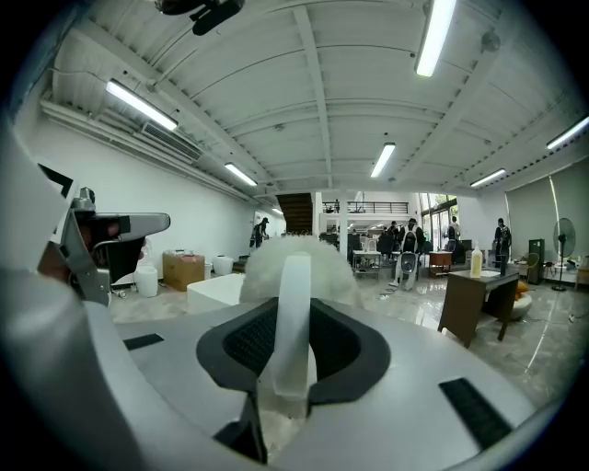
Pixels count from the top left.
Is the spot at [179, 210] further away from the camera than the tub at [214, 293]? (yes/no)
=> yes
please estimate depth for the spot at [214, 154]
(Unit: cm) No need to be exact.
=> 251 centimetres
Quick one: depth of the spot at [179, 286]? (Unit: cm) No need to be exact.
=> 203 centimetres
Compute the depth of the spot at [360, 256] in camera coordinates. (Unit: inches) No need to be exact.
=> 141 inches
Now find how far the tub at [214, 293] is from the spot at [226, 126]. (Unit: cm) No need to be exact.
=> 238 centimetres
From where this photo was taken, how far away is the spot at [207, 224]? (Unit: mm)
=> 3477 millimetres
